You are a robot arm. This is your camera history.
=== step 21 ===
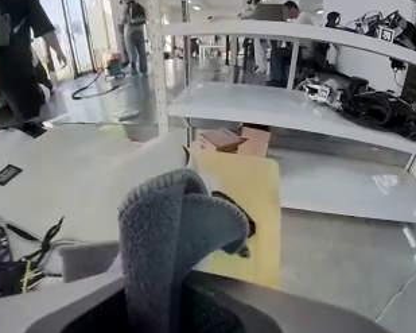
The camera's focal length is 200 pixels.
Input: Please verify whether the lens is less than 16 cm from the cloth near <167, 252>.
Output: Yes
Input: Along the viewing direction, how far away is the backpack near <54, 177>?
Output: Around 23.1 cm
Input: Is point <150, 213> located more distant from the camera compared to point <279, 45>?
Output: No
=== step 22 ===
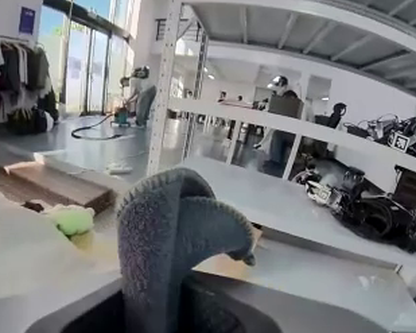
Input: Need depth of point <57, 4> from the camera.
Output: Around 274.3 cm
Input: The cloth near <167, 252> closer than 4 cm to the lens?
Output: No
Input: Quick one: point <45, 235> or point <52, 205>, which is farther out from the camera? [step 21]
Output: Point <52, 205>
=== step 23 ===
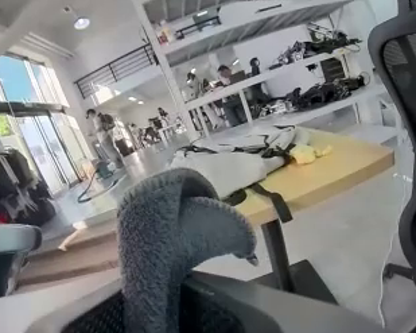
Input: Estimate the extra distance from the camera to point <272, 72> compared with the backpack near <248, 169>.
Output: Around 90.0 cm
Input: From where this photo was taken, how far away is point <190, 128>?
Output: Around 143.9 cm
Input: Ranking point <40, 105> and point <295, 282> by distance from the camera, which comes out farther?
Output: Point <40, 105>
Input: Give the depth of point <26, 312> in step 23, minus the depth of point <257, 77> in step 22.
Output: -498.6 cm
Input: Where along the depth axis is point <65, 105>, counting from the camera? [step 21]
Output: Around 233.3 cm
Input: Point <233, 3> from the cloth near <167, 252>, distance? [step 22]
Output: Around 85.4 cm
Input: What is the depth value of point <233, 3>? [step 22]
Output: Around 64.4 cm
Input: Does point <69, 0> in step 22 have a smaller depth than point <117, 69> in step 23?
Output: Yes
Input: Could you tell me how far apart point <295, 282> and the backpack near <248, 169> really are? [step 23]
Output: Around 80.4 cm
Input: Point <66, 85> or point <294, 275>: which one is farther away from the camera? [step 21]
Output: Point <66, 85>
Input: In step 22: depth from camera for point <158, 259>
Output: Around 7.3 cm
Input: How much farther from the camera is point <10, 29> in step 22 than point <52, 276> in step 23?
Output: 37.7 cm
